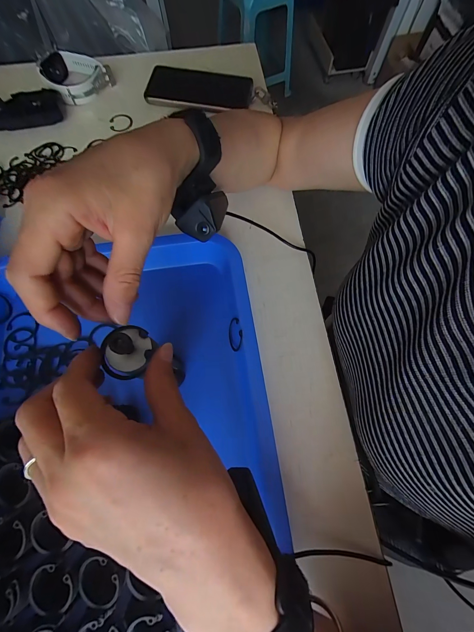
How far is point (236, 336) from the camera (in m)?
0.293
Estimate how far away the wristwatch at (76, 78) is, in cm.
43.8
